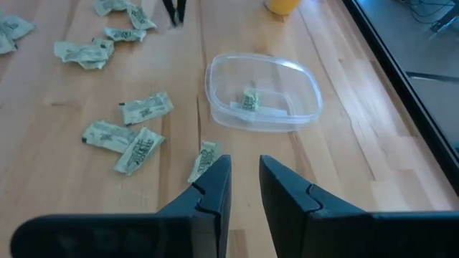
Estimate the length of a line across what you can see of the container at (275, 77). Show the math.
Physical size: about 10.1 cm
Edges: (264, 55), (264, 131)
Size in pixels = 131 - 55 = 76 px
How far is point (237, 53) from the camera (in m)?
0.373
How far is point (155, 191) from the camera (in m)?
0.236
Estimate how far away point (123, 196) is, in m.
0.226
